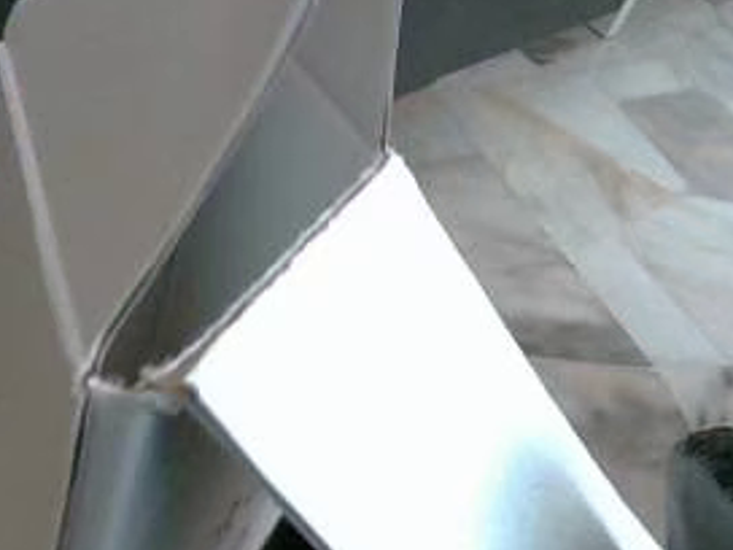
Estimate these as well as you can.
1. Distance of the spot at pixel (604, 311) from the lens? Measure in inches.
50.6 inches
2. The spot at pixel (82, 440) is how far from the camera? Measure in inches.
3.1 inches
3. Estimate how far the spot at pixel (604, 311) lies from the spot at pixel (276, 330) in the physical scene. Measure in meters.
1.247 meters
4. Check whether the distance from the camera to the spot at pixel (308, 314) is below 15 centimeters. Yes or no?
yes
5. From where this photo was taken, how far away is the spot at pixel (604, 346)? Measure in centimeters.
124.6 centimeters
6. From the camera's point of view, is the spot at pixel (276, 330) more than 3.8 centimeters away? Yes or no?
yes
